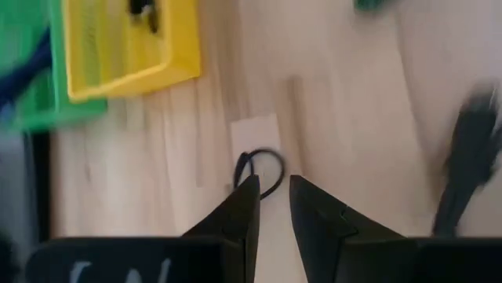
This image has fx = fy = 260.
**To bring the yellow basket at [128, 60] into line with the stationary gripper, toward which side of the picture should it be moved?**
right

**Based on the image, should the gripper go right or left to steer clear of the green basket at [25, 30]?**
right

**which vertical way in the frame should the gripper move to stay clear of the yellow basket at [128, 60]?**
down

